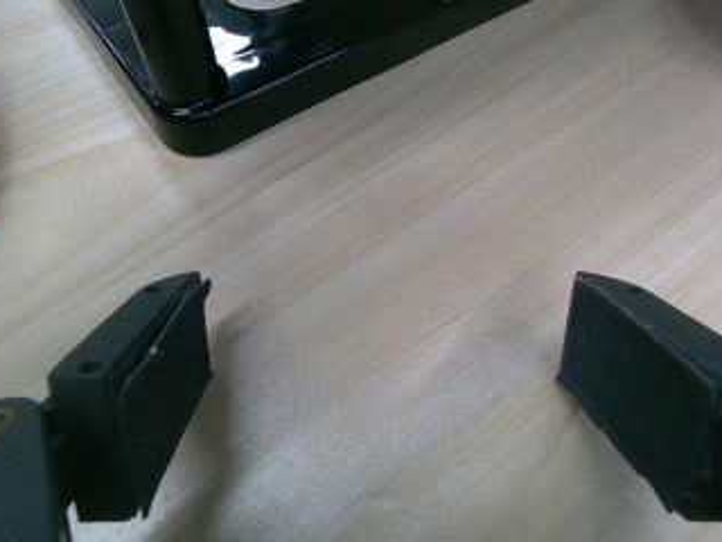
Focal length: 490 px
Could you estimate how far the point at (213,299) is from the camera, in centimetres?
Around 11.1 cm.

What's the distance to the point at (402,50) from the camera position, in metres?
Around 0.148 m.

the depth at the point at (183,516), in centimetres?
Around 8.9 cm.

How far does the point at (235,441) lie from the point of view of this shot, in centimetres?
Around 9.6 cm.

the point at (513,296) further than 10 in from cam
No.

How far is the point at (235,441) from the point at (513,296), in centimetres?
Around 6.9 cm.

